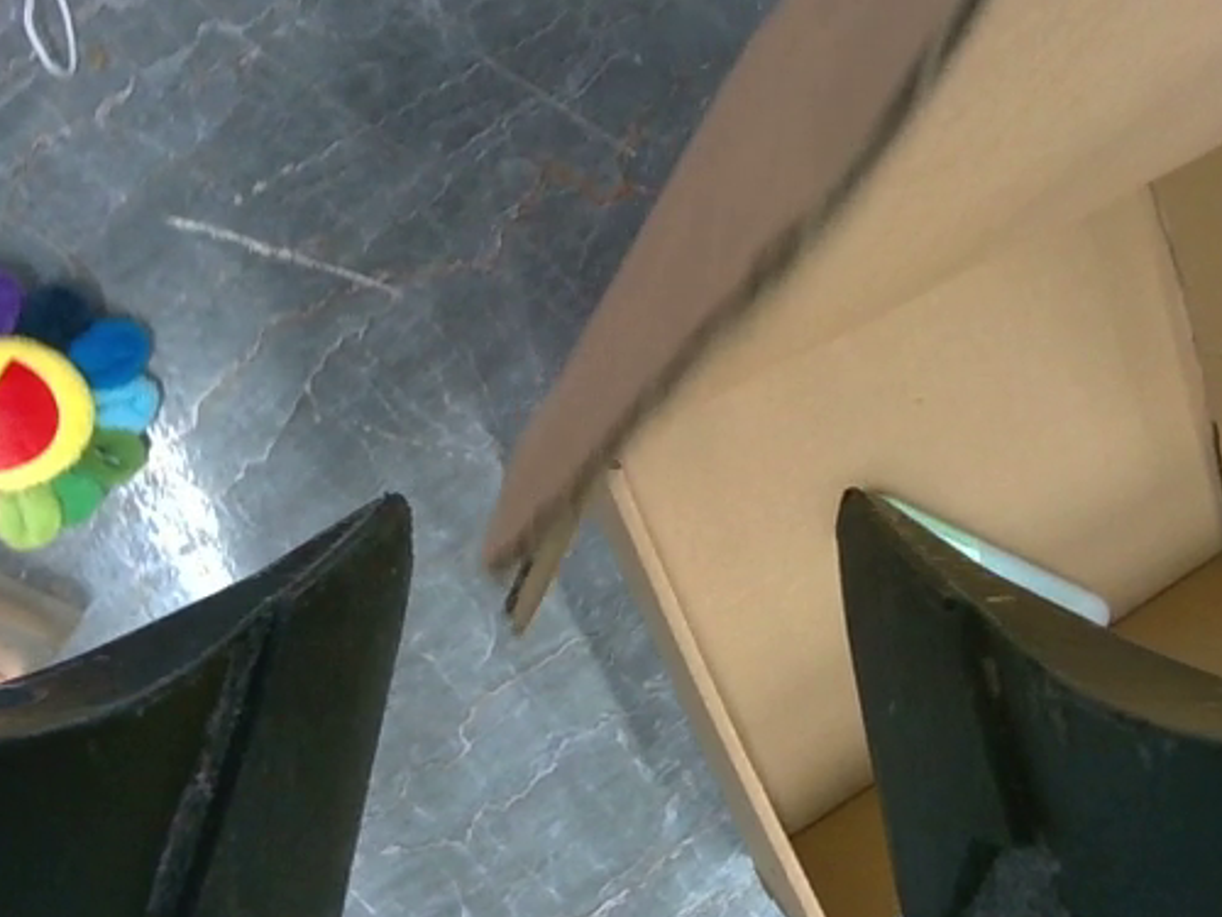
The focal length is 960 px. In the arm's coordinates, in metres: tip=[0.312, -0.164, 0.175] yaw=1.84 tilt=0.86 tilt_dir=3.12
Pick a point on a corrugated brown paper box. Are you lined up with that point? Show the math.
Corrugated brown paper box: at (969, 350)
Going straight down, the gripper lands at: (463, 412)
Offset right in the image ≈ 0.191 m
Offset up in the image ≈ 0.018 m
Image right, in the arm's axes = (cos(yaw), sin(yaw)) = (cos(1.84), sin(1.84)) = (-0.266, 0.964)
Image up, in the arm's axes = (-sin(yaw), cos(yaw)) = (-0.964, -0.266)
Move = offset right × image right + offset up × image up = 0.191 × (-0.266, 0.964) + 0.018 × (-0.964, -0.266) = (-0.068, 0.179) m
Goal = tip + move = (0.312, -0.164) + (-0.068, 0.179) = (0.244, 0.015) m
Distance to move = √((-0.068)² + 0.179²) = 0.191 m
Lined up (within 0.02 m)? 0.191 ≥ 0.02, so no
